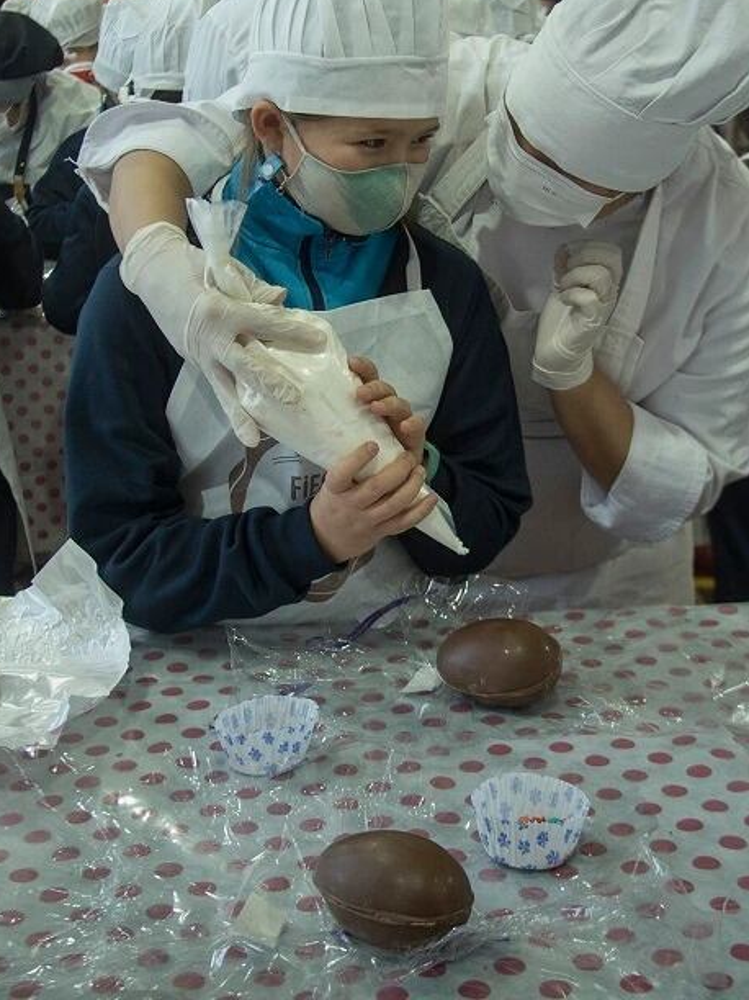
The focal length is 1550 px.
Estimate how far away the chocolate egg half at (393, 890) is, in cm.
113.1
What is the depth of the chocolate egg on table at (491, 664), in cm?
152.1
